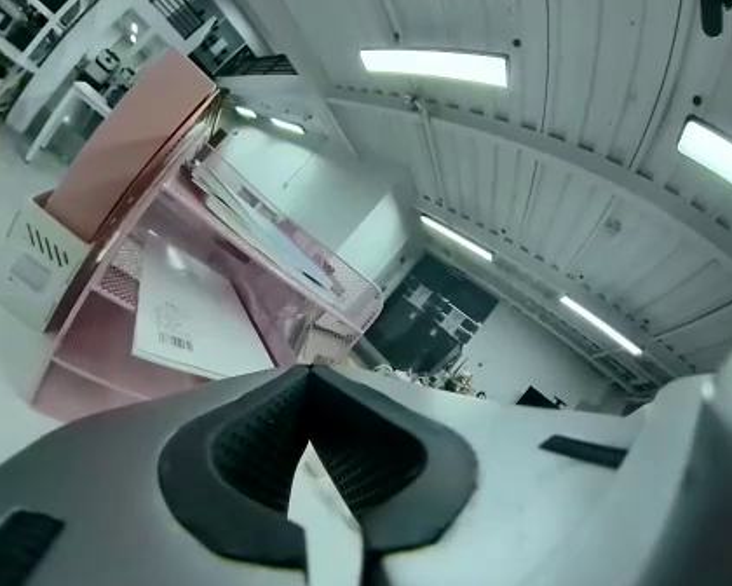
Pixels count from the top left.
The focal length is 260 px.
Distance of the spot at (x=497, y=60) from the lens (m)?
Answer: The depth is 1.086 m.
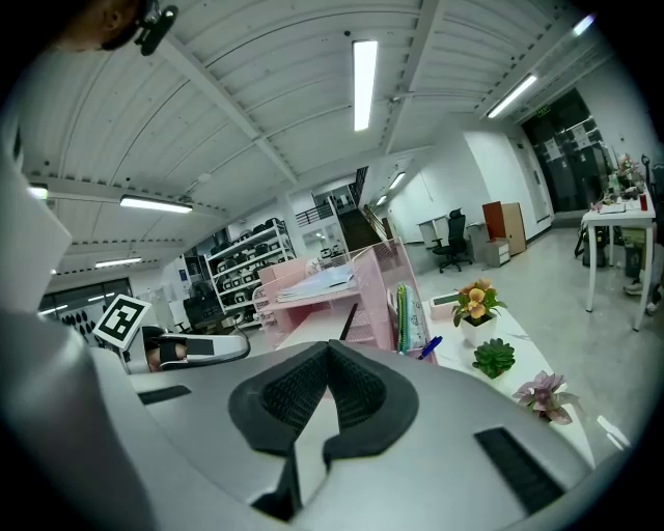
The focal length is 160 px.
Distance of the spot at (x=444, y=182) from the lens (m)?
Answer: The depth is 2.773 m.
